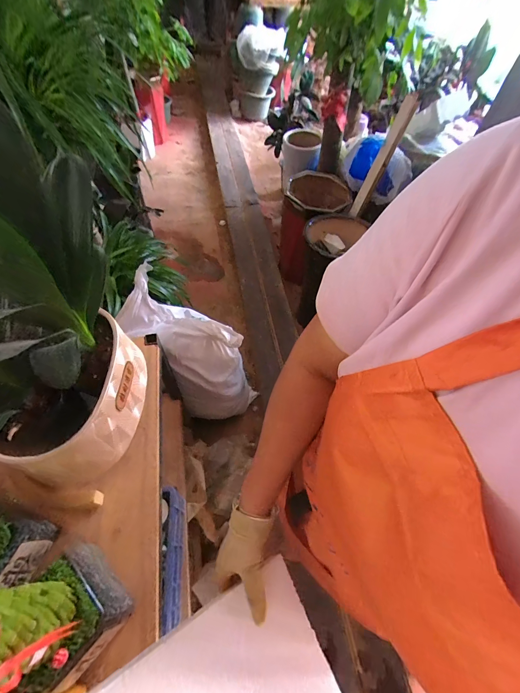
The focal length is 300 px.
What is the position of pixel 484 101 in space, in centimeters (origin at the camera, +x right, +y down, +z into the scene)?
(130.3, -142.3, 171.8)

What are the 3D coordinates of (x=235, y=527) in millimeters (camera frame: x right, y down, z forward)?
(-33, 245, 399)

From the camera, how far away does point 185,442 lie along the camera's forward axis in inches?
48.96

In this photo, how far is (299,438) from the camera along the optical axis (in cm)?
41.2

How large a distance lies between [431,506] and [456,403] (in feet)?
0.235

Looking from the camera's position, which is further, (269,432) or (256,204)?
(256,204)

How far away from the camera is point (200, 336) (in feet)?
2.746

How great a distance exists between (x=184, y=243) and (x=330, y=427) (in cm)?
201.7

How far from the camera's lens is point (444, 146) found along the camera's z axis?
4.666 feet

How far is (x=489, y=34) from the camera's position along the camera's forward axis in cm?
161.0

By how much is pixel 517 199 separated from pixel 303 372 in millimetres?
268

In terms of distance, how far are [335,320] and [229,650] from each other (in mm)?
424

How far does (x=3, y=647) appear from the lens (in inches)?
10.74

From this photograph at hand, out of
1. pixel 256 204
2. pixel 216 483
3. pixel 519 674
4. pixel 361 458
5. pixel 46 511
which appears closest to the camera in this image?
pixel 519 674

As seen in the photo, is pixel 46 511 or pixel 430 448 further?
pixel 46 511

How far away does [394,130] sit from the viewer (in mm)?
1237

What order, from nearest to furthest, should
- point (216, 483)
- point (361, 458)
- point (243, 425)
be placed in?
point (361, 458)
point (216, 483)
point (243, 425)

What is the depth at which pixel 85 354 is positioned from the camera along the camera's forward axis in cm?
50.5

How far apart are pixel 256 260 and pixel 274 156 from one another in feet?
3.642

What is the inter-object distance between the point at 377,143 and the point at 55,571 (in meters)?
1.697

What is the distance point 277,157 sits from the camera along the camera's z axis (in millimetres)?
2479

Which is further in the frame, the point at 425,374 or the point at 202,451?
the point at 202,451

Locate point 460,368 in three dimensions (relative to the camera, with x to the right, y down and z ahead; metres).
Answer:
(0.120, 0.013, 0.177)
